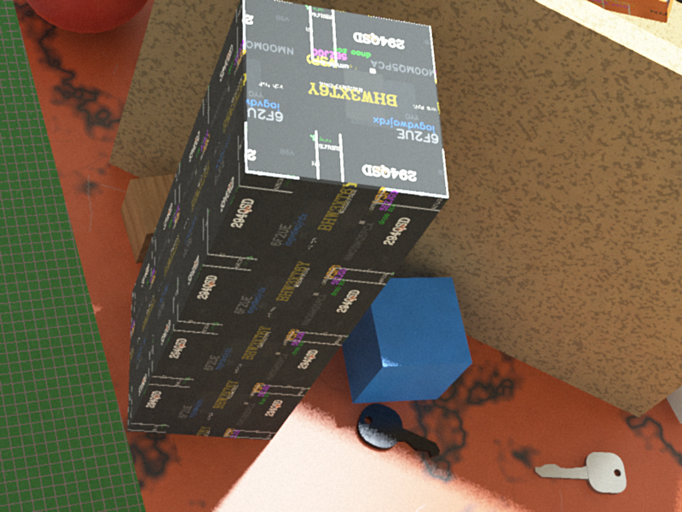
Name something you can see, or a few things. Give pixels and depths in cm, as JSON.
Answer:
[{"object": "key", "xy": [390, 431], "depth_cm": 60.4}, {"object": "box", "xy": [283, 216], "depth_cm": 40.8}]

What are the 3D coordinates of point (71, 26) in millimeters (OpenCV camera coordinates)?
(-135, -115, 636)

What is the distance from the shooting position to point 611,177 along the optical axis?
20.47 inches

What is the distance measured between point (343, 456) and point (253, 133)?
0.243m

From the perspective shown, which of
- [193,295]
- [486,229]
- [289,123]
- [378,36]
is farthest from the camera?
[486,229]

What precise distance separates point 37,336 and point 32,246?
4.34 inches

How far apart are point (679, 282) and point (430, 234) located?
114mm

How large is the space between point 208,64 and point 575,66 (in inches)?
6.36

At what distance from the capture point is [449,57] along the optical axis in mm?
496

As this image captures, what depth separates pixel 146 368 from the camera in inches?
20.97

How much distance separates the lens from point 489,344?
2.123 ft

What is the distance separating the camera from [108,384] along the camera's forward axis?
136.0cm

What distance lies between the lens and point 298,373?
0.520 meters

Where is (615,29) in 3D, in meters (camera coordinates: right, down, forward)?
(0.101, -0.083, 0.465)

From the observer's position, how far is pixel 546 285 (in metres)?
0.592

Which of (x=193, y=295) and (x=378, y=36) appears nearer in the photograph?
(x=378, y=36)

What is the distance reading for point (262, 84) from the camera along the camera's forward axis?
402mm

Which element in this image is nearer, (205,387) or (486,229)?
(205,387)
